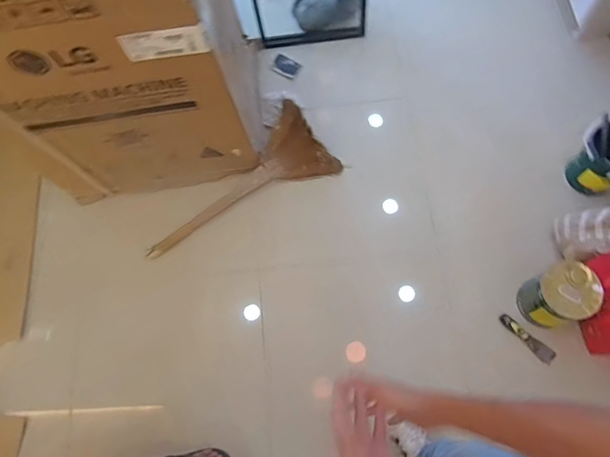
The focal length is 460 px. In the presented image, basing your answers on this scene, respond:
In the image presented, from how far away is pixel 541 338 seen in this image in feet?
4.322

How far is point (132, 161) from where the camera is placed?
143.5 cm

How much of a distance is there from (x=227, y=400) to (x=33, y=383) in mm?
580

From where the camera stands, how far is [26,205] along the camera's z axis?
157.6cm

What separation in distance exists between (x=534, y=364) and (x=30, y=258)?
160.7 cm

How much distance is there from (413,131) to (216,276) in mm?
897

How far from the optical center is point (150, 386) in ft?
5.086

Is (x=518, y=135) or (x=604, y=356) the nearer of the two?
(x=604, y=356)

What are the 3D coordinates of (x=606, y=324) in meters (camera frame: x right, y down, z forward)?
(0.813, 0.259, 1.202)

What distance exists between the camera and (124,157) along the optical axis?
1419mm

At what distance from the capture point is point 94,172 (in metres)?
1.457

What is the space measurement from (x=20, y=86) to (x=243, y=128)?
543 mm

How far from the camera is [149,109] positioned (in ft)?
3.933

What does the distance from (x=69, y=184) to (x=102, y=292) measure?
1.178ft

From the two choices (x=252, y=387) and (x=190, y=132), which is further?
(x=252, y=387)

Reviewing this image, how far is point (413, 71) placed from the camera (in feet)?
5.591

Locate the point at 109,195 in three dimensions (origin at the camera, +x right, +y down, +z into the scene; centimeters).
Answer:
(-64.8, -11.0, 156.1)

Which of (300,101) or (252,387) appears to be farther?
(300,101)

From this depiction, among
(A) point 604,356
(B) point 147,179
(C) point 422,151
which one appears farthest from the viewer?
(C) point 422,151

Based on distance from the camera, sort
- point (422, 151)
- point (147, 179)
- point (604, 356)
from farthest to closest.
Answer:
point (422, 151), point (147, 179), point (604, 356)

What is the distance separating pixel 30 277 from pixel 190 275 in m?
0.503

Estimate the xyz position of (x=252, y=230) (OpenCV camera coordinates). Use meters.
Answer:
(-0.177, 0.005, 1.569)

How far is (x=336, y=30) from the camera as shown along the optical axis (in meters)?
1.698
